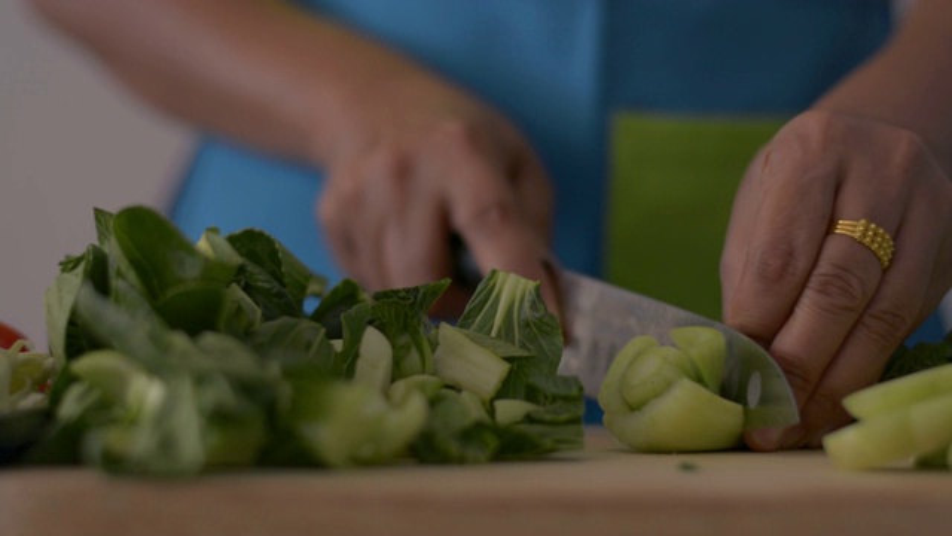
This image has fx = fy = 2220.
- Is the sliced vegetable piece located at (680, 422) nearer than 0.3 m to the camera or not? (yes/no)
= No
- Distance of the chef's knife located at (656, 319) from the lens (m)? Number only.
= 0.726
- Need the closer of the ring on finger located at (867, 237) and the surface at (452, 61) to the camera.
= ring on finger located at (867, 237)
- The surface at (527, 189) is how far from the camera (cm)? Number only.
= 88.8
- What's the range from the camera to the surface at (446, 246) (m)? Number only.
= 0.853
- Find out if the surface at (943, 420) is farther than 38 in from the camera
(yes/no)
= No
